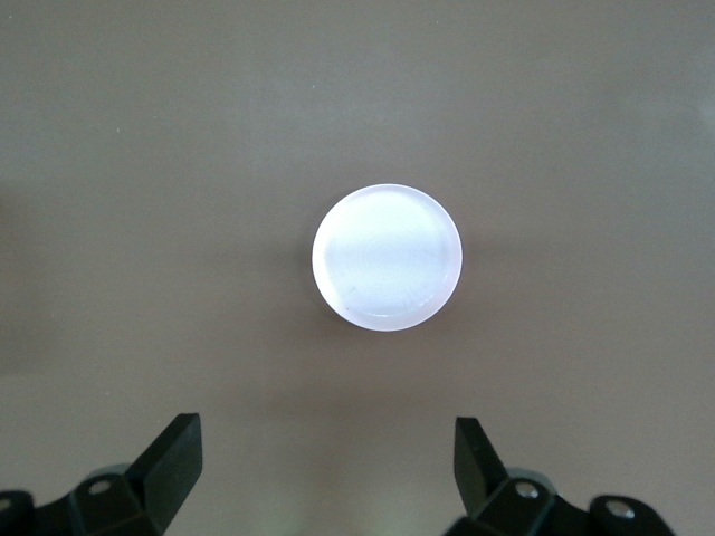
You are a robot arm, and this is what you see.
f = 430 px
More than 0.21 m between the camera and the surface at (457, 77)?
Yes.

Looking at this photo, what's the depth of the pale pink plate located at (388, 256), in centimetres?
54.5 cm.

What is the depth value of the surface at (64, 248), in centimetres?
54.5 cm.

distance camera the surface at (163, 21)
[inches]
19.3 in.

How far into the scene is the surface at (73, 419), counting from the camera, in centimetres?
59.4 cm.

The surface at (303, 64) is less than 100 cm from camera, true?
Yes.

